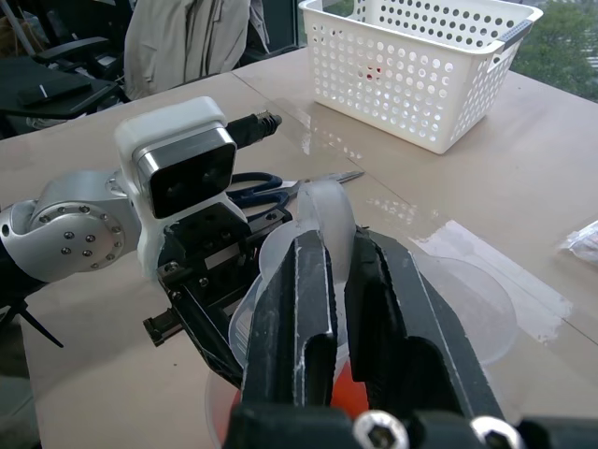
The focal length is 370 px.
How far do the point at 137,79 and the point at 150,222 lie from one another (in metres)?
1.108

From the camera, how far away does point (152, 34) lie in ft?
3.392

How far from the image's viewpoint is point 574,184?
1.321ft

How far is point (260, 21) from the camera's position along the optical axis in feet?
3.591

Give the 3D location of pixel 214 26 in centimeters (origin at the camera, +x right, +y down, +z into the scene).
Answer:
(-21.7, -54.0, 100.7)

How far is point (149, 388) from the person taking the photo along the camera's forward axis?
0.261m

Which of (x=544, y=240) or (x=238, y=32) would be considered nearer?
(x=544, y=240)

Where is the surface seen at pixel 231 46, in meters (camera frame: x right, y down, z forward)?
(-0.172, -0.487, 1.011)

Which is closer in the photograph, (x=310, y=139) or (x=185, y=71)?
(x=310, y=139)

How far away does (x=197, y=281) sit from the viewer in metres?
0.180

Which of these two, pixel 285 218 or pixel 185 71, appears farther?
pixel 185 71

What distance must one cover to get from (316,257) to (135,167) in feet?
0.353

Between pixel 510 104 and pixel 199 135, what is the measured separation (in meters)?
0.532

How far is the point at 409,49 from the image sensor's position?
0.398 m

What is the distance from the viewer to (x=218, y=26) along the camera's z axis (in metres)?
1.008

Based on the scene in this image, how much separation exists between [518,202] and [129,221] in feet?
1.227

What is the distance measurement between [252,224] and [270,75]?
0.481 meters

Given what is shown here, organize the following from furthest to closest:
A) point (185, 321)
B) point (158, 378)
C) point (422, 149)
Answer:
1. point (422, 149)
2. point (158, 378)
3. point (185, 321)

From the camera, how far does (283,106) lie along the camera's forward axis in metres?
0.537

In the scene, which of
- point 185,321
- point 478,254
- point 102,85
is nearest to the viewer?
point 185,321

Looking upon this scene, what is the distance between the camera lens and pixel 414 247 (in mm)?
352

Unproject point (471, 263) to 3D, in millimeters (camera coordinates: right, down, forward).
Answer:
(161, 36, 335)

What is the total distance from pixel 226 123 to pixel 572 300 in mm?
311
